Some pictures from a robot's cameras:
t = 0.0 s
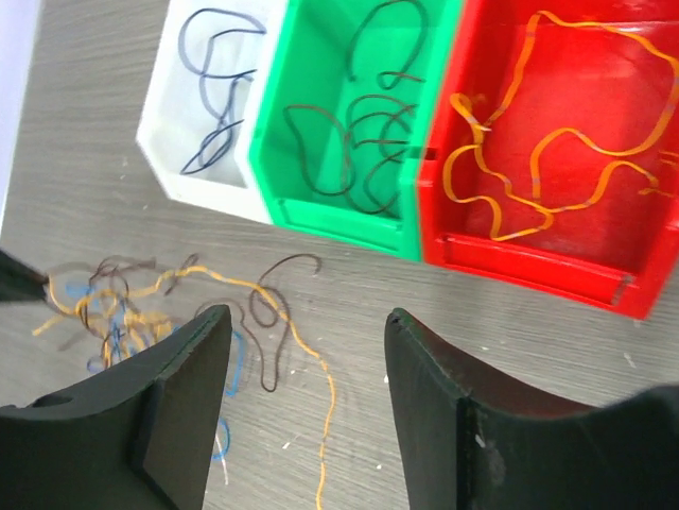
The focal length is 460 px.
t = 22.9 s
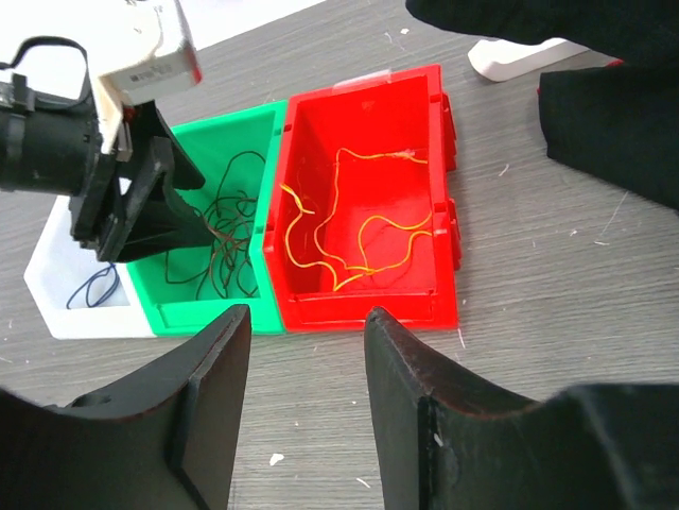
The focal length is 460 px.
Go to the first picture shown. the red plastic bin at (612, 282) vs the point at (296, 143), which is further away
the point at (296, 143)
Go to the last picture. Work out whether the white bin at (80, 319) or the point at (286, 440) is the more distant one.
the white bin at (80, 319)
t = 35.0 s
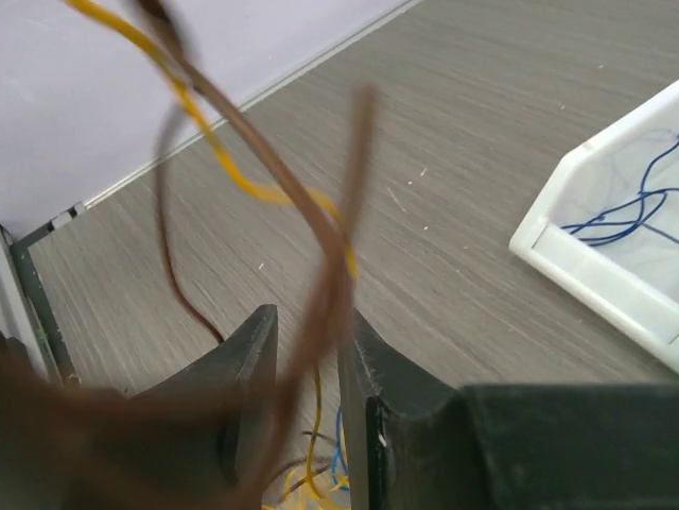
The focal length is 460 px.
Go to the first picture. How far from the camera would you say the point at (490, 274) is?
27.1 cm
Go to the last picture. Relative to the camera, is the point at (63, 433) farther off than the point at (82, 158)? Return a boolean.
false
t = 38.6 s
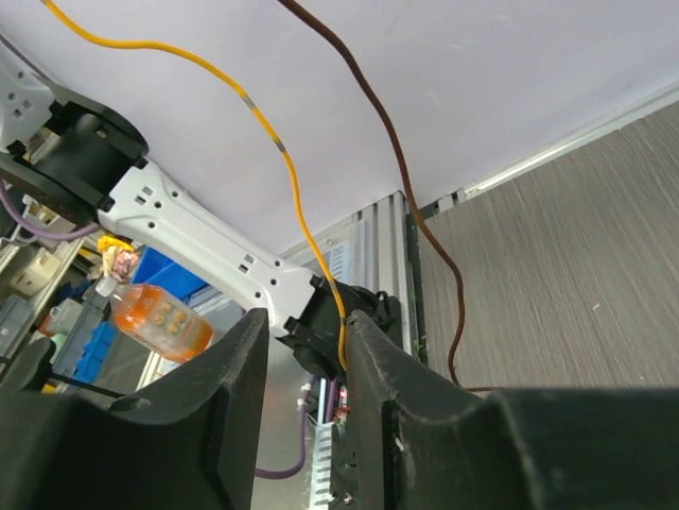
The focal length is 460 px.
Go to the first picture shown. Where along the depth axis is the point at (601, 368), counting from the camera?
27.1 cm
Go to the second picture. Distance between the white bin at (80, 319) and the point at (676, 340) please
44.0 cm
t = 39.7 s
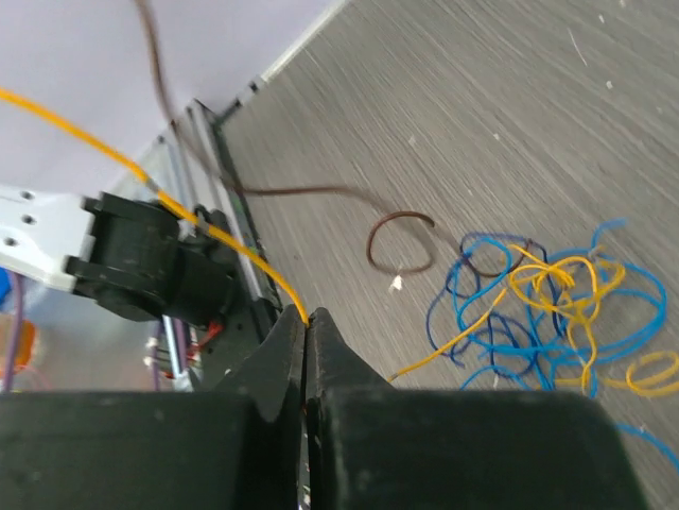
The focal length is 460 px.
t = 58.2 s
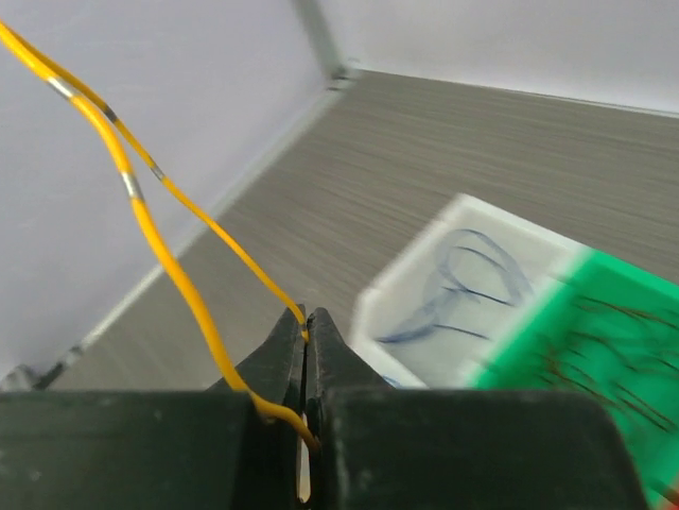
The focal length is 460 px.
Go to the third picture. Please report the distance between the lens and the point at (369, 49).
57.9 cm
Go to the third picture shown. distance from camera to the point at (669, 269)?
30.9 cm
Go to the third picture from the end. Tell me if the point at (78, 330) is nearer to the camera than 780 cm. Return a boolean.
true
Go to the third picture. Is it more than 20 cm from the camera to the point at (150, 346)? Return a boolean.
true
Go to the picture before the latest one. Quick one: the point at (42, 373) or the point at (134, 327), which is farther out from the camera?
the point at (42, 373)
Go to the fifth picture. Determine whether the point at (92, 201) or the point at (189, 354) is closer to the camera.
the point at (92, 201)
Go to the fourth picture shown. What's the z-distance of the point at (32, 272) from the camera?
352.3 cm
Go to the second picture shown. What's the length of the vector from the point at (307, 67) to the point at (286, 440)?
38.8 cm
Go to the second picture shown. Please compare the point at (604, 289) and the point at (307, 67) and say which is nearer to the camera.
the point at (604, 289)
